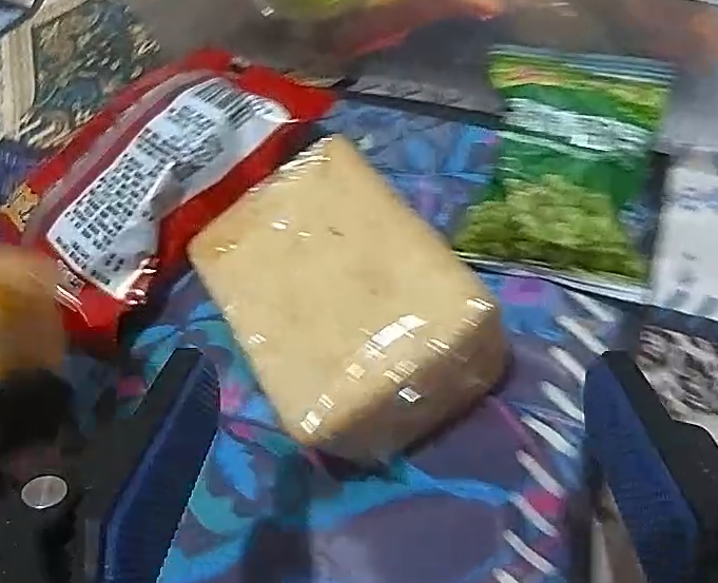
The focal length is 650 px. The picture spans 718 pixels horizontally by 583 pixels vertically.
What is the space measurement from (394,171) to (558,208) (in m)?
0.07

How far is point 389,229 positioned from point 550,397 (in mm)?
61

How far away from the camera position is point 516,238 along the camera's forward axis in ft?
0.57

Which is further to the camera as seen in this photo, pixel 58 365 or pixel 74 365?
pixel 74 365

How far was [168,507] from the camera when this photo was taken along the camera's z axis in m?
0.09

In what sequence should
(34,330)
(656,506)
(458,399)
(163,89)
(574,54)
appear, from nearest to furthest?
(656,506) → (34,330) → (458,399) → (574,54) → (163,89)

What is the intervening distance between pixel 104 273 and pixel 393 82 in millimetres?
129

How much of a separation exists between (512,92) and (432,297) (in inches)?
3.10

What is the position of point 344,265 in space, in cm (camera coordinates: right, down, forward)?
(-0.4, -0.6, 15.6)

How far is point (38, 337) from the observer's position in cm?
13.9

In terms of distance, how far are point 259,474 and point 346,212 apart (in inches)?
2.80

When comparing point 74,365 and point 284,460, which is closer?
point 284,460

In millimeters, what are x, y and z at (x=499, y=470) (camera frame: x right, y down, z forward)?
(34, 45, 154)

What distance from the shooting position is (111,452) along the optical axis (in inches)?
3.45

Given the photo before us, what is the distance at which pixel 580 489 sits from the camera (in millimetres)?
142

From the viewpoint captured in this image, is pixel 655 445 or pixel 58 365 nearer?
pixel 655 445

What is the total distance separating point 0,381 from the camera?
0.13m

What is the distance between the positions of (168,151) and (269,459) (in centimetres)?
10.1

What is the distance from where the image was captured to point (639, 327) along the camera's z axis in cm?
17.0

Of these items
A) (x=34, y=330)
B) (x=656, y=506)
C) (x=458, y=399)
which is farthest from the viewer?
(x=458, y=399)

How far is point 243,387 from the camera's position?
18.0cm

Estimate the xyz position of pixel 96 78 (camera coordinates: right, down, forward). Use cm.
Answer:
(-13.1, -10.1, 29.0)

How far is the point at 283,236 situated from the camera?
6.53 inches
